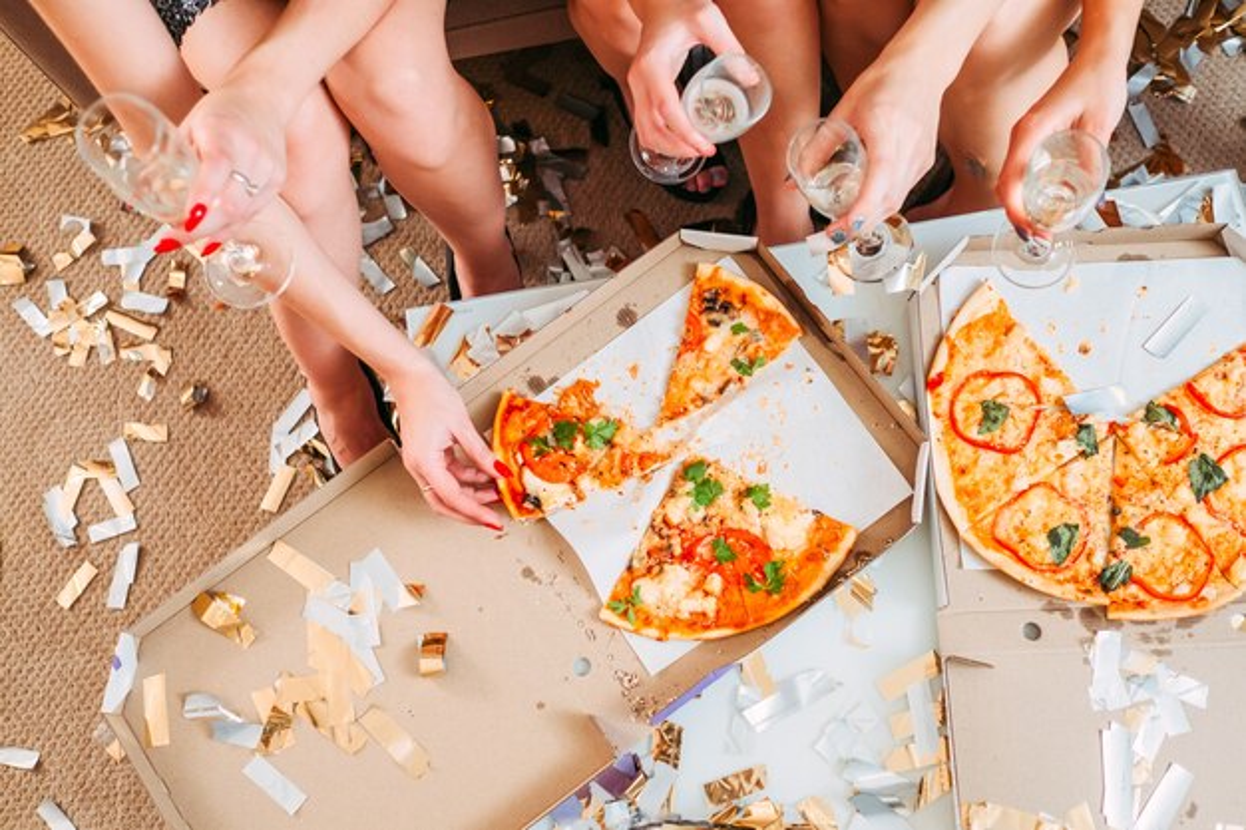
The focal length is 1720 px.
Operator: I'm wondering whether the pizza slice with basil at pixel (723, 558) is less wide than 0.08m. Answer in JSON.
Robot: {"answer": false}
Operator: I'm wondering whether the pizza with tomato slices at pixel (1087, 476) is less wide than 0.1m. Answer in JSON.
Robot: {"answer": false}
Operator: I'm wondering whether the white paper liner in box at pixel (729, 442) is less wide than 0.2m. Answer in JSON.
Robot: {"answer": false}
Operator: From the camera, how far is the champagne flute at pixel (168, 190) in m? Answer in JSON.
Robot: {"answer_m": 1.19}
Operator: What is the Euclidean distance between the white paper liner in box at pixel (729, 442) and the pizza slice with basil at pixel (723, 558) in m? Answer in JSON.
Robot: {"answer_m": 0.09}
